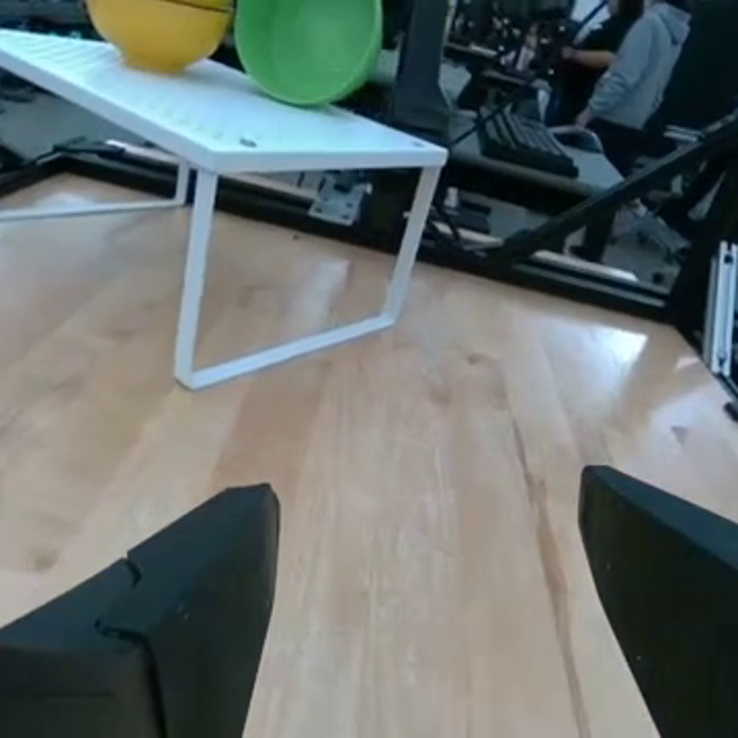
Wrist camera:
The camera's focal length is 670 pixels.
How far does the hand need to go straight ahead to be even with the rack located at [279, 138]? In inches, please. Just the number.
13.5
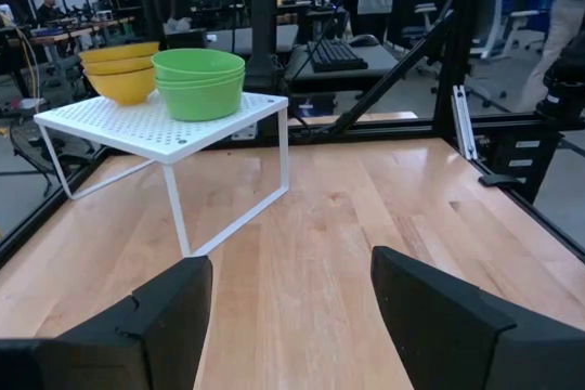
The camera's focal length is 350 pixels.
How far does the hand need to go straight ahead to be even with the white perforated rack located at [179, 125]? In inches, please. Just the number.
13.9
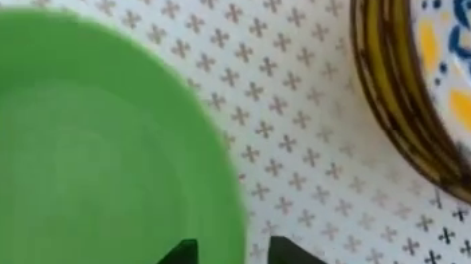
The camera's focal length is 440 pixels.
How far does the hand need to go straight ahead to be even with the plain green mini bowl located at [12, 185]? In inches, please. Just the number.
1.5
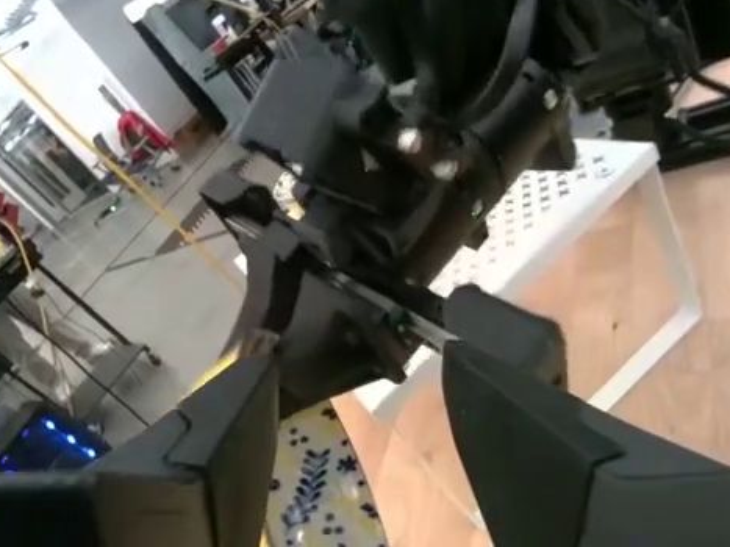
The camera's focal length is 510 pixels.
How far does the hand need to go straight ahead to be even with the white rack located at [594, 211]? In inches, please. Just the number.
7.6
